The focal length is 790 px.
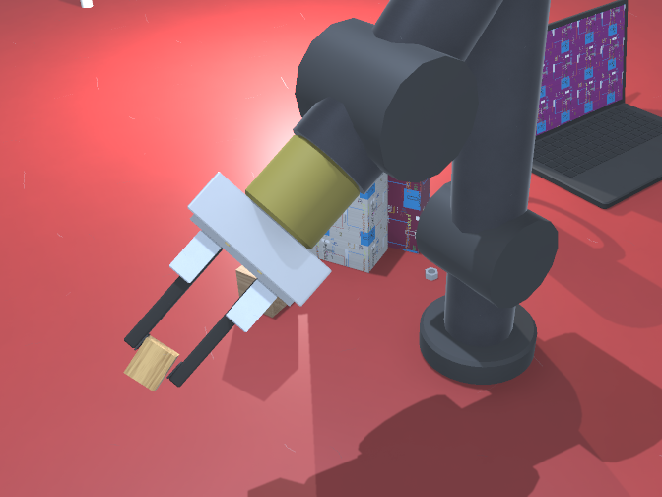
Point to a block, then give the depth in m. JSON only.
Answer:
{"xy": [151, 363], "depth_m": 0.633}

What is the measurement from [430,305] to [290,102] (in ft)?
2.26

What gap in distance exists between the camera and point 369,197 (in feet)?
3.29

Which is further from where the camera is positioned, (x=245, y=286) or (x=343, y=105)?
(x=245, y=286)

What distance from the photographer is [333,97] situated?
0.62 m

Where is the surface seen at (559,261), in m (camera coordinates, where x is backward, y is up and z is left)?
(-1.070, -0.018, -0.309)

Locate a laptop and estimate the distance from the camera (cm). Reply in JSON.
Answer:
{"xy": [597, 116], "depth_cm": 138.7}

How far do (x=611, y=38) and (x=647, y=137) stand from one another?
185 millimetres

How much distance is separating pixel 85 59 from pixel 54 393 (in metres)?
1.02

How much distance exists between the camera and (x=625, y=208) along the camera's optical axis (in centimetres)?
117.0

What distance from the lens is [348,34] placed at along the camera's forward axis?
635 millimetres

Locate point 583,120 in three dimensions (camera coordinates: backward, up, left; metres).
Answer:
(-1.379, 0.223, -0.441)

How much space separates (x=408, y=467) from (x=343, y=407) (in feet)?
0.35

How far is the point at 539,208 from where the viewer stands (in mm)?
1179

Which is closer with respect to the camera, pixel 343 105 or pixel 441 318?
pixel 343 105

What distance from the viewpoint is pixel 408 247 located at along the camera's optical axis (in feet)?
3.60

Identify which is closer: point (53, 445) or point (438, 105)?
point (438, 105)

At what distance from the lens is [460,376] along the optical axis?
884 millimetres

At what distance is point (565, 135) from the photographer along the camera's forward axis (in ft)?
4.38
